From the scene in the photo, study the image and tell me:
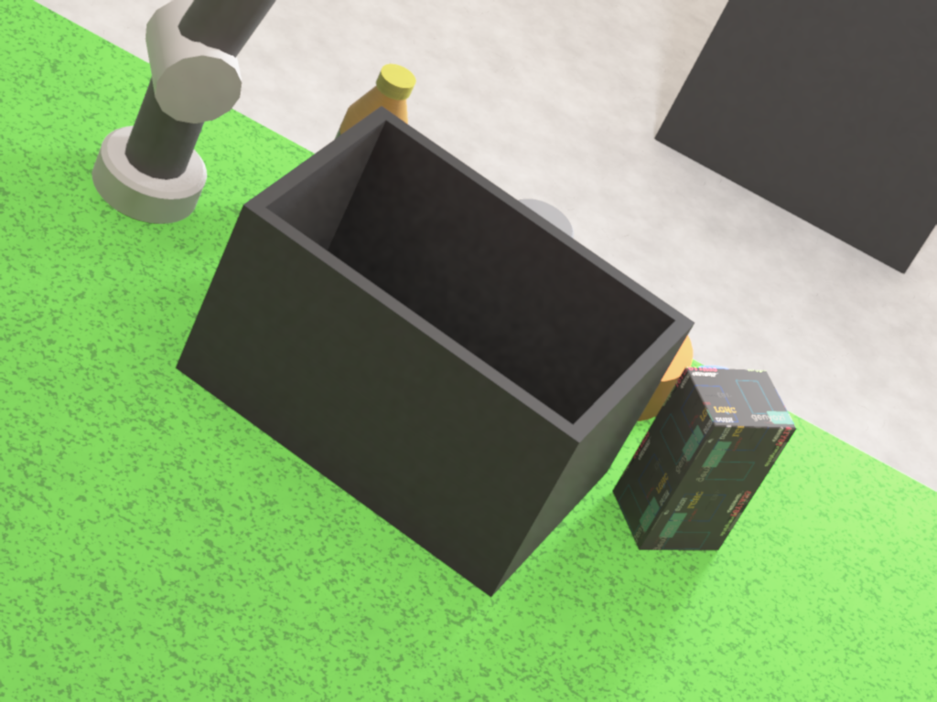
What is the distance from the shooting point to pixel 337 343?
1.870m

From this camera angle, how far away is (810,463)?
85.29 inches

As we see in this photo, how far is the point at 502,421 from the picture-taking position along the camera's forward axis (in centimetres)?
182.7

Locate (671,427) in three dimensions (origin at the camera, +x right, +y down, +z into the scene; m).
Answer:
(0.156, 0.059, 1.971)

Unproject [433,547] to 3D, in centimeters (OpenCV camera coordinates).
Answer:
(-2.6, 14.7, 191.3)

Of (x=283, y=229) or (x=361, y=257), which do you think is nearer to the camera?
(x=283, y=229)

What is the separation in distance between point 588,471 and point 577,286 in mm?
144

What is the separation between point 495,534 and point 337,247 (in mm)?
322

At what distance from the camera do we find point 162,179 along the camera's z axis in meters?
2.062

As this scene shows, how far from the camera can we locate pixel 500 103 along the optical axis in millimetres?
4101

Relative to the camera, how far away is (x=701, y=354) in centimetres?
381.7

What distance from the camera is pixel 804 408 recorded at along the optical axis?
12.518 ft

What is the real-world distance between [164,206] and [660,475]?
45.3 centimetres

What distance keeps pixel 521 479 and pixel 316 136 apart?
6.790 feet

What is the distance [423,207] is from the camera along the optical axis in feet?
6.619

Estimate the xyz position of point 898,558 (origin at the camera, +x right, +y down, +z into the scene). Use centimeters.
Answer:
(35.5, 17.1, 211.9)

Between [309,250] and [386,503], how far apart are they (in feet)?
0.675

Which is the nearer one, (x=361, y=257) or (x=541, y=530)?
(x=541, y=530)

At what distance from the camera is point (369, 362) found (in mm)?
1863

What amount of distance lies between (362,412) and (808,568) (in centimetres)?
41.5
